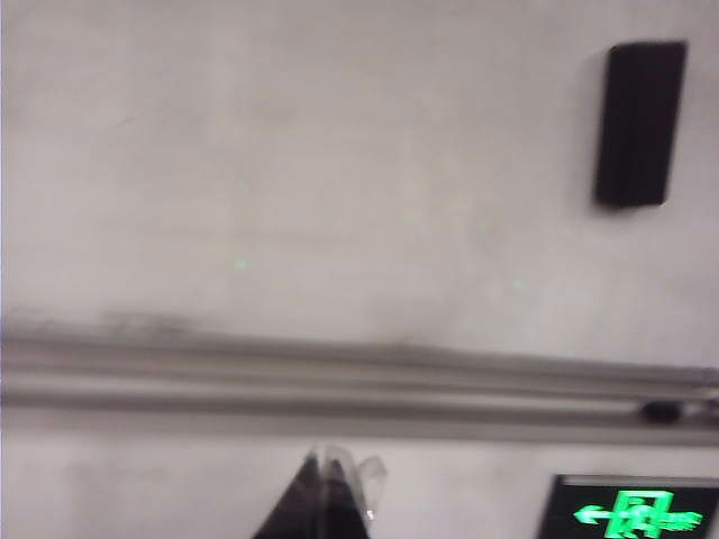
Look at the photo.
What distance separates the spot at column 364, row 420 from the camera, in mm? Don't use digits. four hundred fifty millimetres
What distance separates the spot at column 265, row 256 from the camera, in mm? Don't use digits. four hundred eleven millimetres
Report the point-to-point distance between the spot at column 547, row 156 and the spot at column 683, row 332. Report lengths in mm. Don't use digits. two hundred thirty-nine millimetres
If I'm looking through this camera, how far away is the spot at column 683, row 332, in mm? Don't use digits. five hundred four millimetres
